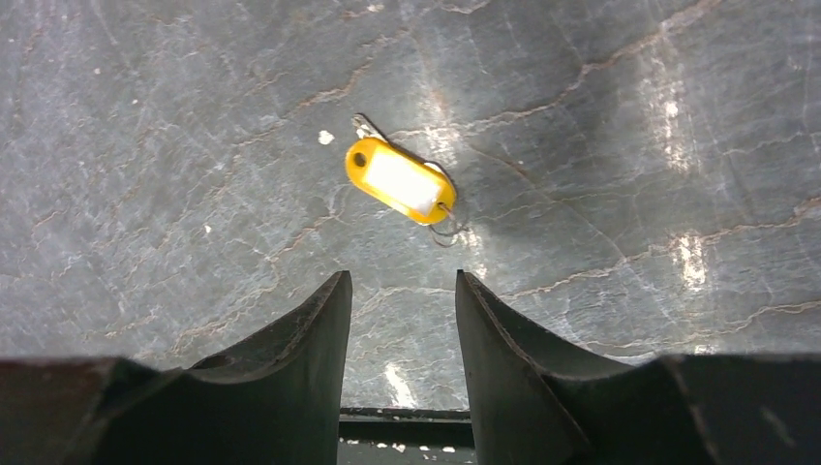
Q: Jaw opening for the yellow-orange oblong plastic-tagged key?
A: Approx. 2.1 centimetres
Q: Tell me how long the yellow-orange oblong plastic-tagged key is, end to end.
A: Approx. 4.9 centimetres
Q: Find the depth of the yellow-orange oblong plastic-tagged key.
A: Approx. 16.8 centimetres
